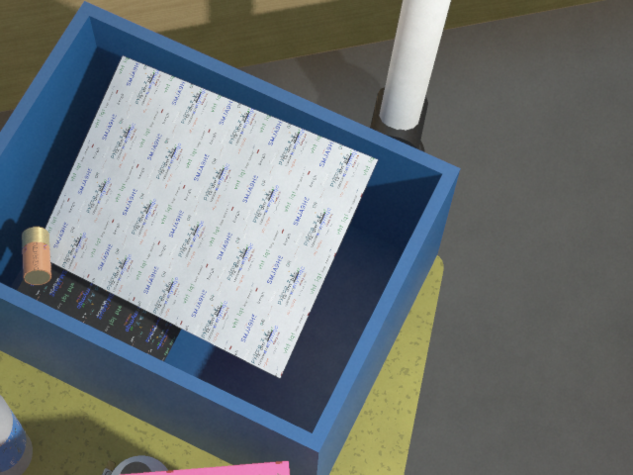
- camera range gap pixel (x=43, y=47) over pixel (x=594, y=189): 0.30 meters.
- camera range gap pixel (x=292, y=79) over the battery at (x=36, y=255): 0.26 meters.
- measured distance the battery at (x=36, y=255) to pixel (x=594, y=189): 0.61 meters.
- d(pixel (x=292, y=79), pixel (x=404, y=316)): 0.32 meters.
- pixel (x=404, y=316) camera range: 1.48 meters.
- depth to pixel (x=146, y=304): 1.34 meters.
